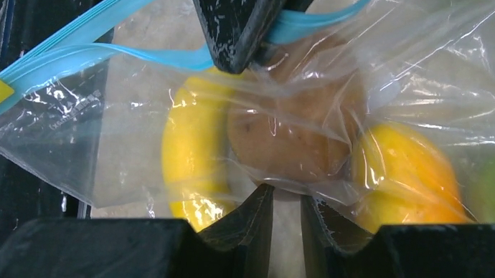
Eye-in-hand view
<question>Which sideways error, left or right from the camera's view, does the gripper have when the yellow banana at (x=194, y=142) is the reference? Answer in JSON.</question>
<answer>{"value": "right"}</answer>
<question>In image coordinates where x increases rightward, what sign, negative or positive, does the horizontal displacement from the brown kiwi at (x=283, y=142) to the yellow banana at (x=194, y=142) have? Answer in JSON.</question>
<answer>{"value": "negative"}</answer>
